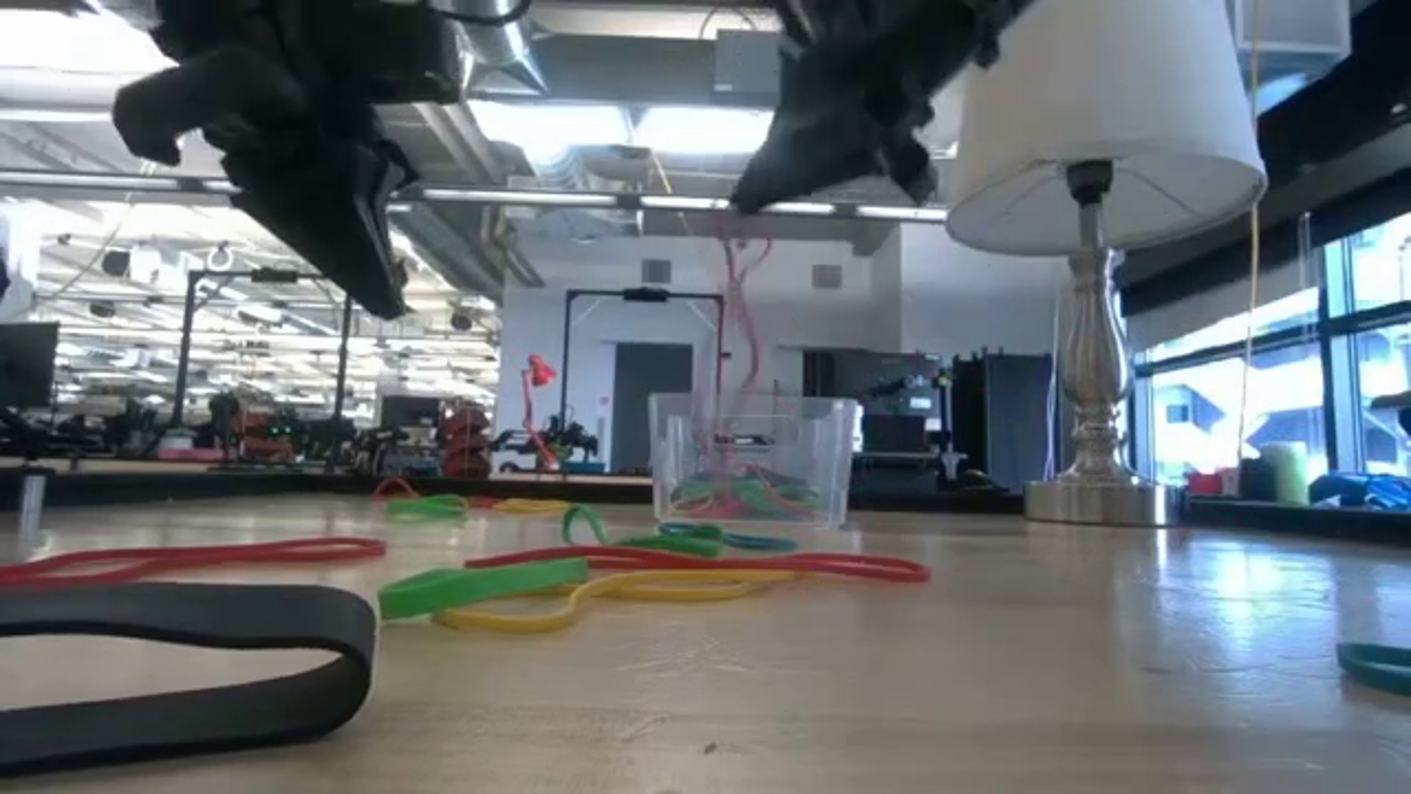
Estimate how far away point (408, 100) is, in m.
0.359
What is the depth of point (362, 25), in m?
0.311
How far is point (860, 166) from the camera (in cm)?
36.6
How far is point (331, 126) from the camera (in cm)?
31.8
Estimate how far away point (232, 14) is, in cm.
30.2
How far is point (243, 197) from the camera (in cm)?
30.5
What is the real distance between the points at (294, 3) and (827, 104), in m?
0.236
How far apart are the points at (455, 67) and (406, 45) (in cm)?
3.2
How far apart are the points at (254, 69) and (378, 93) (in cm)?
10.2
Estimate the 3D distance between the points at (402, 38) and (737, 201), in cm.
17.1
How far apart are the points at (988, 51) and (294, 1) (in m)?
0.317
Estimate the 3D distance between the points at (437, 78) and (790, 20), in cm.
19.4
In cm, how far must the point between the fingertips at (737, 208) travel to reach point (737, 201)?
0.5
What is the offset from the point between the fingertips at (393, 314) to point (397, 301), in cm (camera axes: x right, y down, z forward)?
0.4, -0.6, -0.5
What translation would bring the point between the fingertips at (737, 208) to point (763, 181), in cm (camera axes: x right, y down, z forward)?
1.3, -0.9, -1.6
